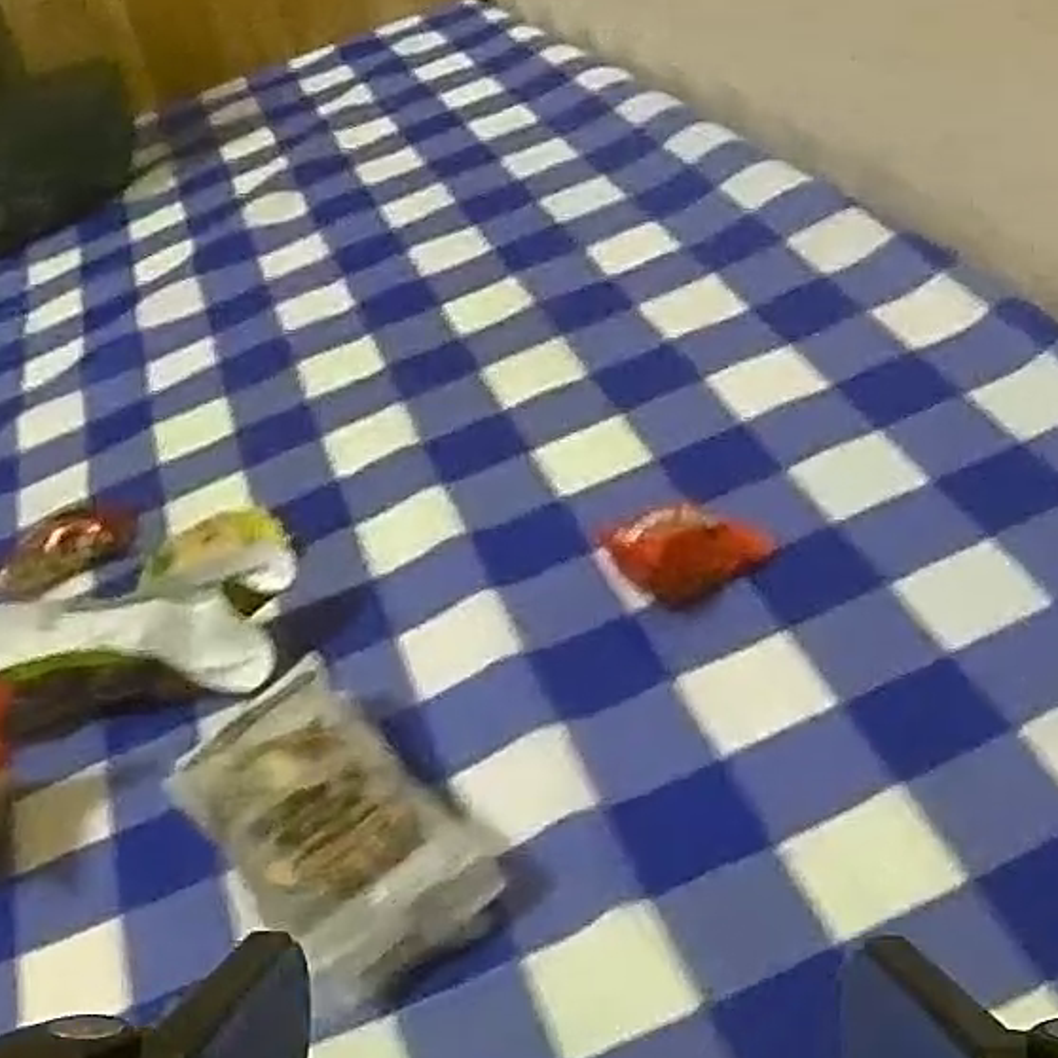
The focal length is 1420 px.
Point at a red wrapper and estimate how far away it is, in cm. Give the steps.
Pixel: (675, 548)
Edge pixels: (630, 581), (728, 520)
Apparent size = √((728 − 630)² + (581 − 520)²) = 115 px
Physical size ≈ 2.8 cm
Depth = focal length × physical size / apparent size = 1420 × 2.8 / 115 = 34.6 cm
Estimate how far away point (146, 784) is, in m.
0.34
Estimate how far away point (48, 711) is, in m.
0.38
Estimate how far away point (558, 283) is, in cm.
48.6
